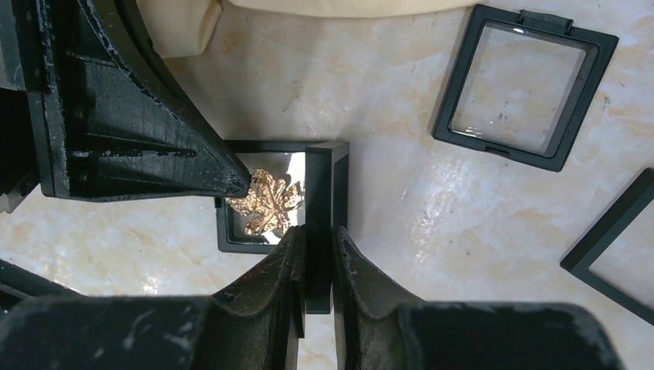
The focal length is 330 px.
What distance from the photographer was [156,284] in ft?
0.775

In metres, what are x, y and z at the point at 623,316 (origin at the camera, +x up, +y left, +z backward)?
(-0.076, -0.175, -0.194)

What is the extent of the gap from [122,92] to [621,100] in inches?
9.45

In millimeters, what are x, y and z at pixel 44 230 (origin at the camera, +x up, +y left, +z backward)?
(-31, 206, -240)

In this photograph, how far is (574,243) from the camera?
7.47 inches

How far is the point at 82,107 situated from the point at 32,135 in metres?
0.021

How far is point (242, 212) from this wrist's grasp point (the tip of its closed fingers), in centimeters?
6.6

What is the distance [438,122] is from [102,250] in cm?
24.1

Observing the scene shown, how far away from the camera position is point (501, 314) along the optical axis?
0.106ft

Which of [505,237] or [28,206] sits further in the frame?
[28,206]

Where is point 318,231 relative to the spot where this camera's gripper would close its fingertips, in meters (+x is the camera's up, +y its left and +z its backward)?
(0.003, -0.001, 0.019)

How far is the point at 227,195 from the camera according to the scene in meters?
0.176

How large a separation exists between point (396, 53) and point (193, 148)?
11.8 centimetres

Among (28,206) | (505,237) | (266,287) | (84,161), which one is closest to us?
(266,287)

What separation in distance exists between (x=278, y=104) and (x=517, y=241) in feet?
0.532

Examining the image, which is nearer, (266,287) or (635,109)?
(266,287)

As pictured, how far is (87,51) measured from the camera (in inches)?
4.73

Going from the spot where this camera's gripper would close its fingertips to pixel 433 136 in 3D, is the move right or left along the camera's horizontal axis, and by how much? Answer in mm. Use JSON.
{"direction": "right", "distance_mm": 61}

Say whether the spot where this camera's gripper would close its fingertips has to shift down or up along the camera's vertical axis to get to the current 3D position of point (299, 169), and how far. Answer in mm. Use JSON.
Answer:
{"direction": "up", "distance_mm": 31}

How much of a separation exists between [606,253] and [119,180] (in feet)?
0.849

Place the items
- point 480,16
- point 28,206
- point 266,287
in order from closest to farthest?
1. point 266,287
2. point 480,16
3. point 28,206

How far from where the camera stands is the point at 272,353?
5.6 centimetres

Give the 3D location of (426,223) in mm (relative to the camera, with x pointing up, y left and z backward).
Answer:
(-22, -60, -200)

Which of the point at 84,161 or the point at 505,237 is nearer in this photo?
the point at 84,161

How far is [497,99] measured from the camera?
17.9cm

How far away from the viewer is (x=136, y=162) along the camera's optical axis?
15.4 cm

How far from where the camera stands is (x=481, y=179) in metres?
0.190
